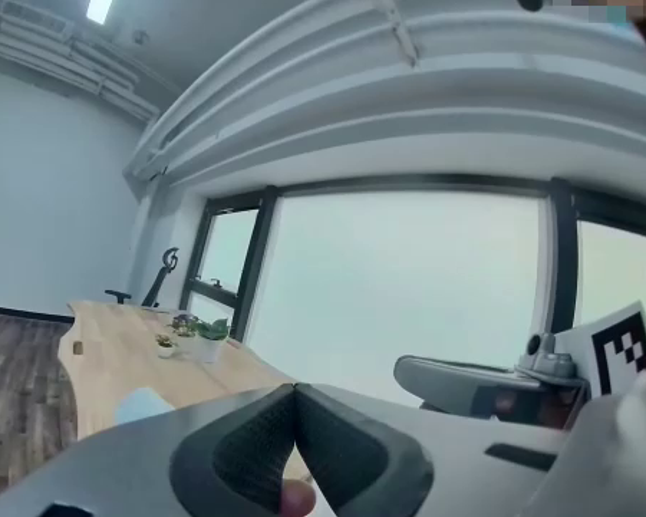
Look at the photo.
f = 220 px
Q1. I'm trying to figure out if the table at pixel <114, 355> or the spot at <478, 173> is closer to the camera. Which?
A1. Checking the table at pixel <114, 355> against the spot at <478, 173>, the one with less depth is the table at pixel <114, 355>.

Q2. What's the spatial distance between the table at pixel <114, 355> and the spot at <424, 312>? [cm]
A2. Straight-line distance, the table at pixel <114, 355> to the spot at <424, 312>: 125.0 cm.

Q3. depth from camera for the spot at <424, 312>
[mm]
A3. The distance from the camera to the spot at <424, 312> is 971 mm.

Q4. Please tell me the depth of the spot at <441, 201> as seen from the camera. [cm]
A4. The z-distance from the camera to the spot at <441, 201> is 105.8 cm.

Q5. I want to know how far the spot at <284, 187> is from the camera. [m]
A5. The distance between the lens and the spot at <284, 187> is 1.546 m.

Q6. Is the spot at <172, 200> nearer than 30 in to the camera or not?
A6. No

